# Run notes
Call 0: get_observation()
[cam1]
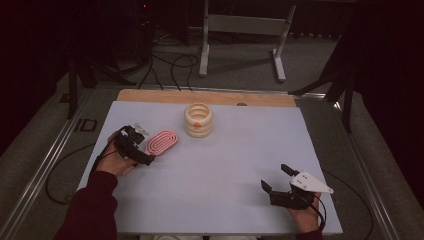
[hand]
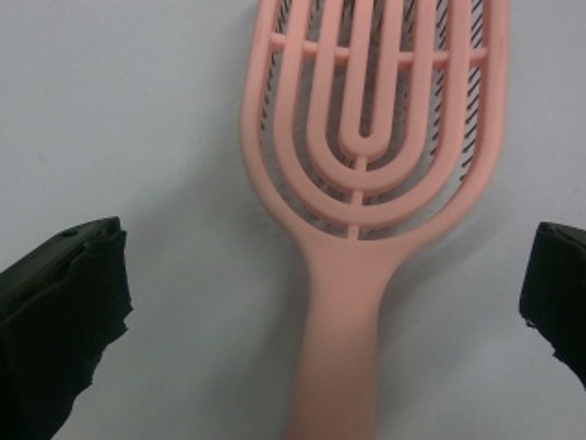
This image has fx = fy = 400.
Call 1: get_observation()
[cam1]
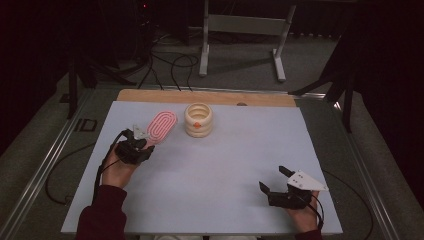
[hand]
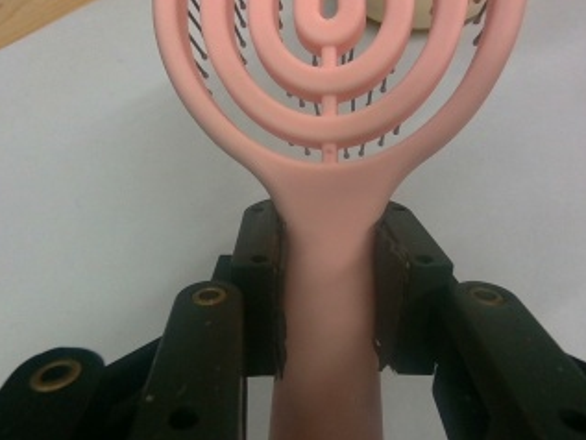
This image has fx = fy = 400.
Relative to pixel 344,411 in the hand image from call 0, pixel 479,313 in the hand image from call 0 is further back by 28 mm.
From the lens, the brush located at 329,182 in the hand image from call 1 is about 88 mm away.
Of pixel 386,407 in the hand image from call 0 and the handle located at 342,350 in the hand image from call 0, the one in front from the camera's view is the handle located at 342,350 in the hand image from call 0.
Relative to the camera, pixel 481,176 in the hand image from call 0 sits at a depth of 107 mm.
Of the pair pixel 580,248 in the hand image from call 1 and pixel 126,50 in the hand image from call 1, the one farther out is pixel 126,50 in the hand image from call 1.
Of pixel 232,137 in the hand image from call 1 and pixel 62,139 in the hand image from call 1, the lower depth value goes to pixel 232,137 in the hand image from call 1.
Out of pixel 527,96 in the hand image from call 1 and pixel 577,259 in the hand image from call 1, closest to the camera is pixel 577,259 in the hand image from call 1.
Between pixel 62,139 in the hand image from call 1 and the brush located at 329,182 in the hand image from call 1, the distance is 205 mm.
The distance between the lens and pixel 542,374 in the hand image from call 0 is 125 mm.
